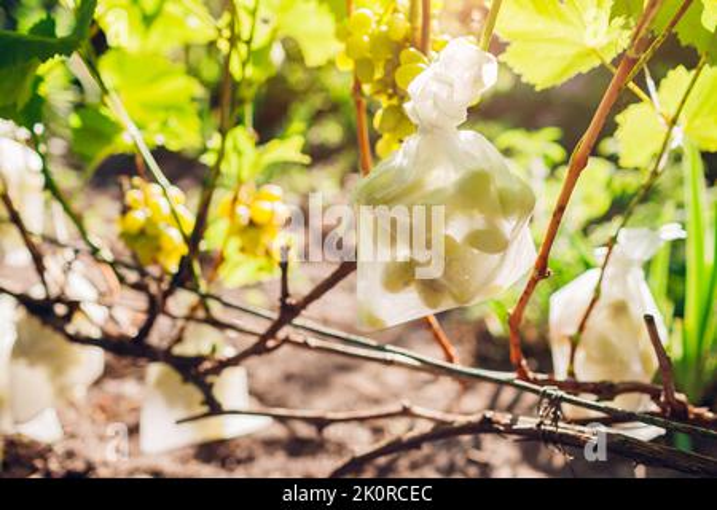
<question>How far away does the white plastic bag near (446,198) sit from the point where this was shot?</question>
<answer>91.5cm</answer>
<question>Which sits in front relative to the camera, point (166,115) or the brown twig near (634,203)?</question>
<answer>The brown twig near (634,203)</answer>
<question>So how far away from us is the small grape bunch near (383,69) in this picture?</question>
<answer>105.0cm</answer>
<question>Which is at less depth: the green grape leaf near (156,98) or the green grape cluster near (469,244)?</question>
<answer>The green grape cluster</answer>
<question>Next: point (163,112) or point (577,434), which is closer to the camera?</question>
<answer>Point (577,434)</answer>
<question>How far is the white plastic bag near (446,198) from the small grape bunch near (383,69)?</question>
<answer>19.7cm</answer>
